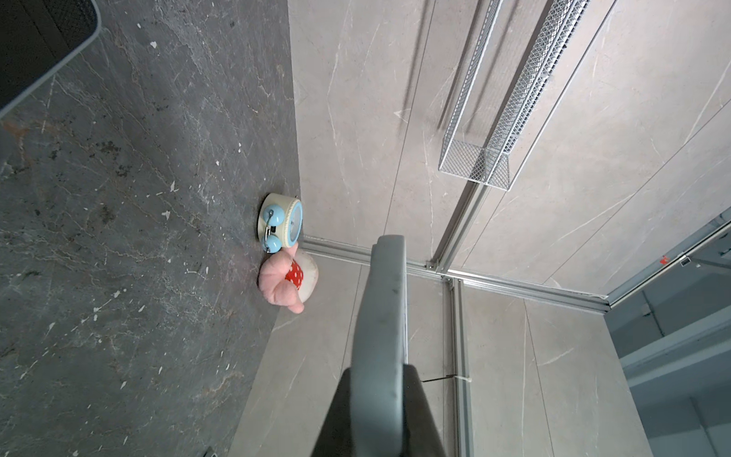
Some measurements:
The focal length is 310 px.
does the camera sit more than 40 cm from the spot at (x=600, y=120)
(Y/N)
Y.

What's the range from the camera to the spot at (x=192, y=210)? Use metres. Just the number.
0.331

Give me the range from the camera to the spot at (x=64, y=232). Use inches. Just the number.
7.9

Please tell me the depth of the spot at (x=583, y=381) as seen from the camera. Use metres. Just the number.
0.797

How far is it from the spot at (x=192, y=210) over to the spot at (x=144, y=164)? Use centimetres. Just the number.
8.3

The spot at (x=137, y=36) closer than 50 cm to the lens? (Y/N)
Y.

